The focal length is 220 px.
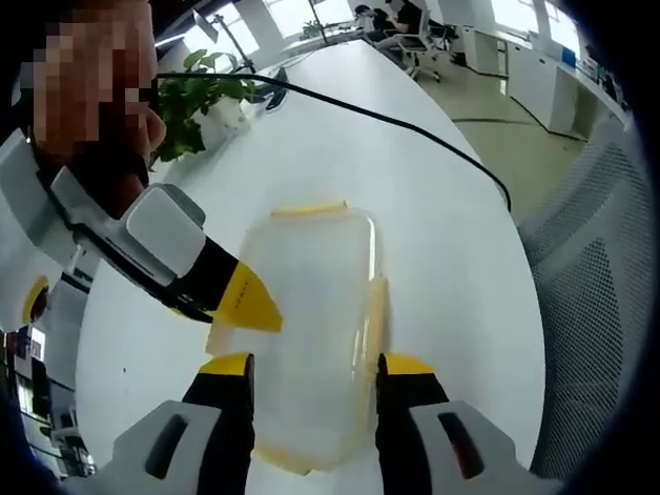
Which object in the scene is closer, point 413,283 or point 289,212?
point 413,283

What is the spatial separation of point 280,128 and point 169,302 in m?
0.437

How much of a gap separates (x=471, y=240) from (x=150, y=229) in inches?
9.36

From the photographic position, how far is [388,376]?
0.080 meters

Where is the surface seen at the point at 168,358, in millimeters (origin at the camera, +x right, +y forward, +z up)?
(-226, 223, -156)

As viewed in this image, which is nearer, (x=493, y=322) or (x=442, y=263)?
(x=493, y=322)

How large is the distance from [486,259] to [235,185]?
0.390 metres

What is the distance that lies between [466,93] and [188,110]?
2683 mm

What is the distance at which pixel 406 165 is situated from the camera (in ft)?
0.861

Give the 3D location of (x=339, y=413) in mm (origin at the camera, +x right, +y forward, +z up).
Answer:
(9, 147, -137)

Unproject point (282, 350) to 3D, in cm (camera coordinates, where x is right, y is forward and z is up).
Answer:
(-4.5, 19.2, -9.7)

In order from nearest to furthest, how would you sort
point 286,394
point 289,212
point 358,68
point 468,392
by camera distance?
point 468,392
point 286,394
point 289,212
point 358,68

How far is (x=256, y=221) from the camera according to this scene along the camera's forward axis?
29.4cm

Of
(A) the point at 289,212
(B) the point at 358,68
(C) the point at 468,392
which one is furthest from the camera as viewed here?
(B) the point at 358,68

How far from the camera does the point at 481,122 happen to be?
138.2 cm

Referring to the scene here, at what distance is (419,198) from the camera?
0.758 ft

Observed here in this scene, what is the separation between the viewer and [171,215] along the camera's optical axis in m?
0.059

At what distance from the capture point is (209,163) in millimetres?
477

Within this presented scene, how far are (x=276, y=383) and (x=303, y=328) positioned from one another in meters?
0.060

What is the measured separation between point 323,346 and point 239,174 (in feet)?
1.125

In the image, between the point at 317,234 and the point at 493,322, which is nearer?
the point at 493,322

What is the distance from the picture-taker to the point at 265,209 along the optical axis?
0.300 m

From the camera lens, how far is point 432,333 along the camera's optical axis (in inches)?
6.31
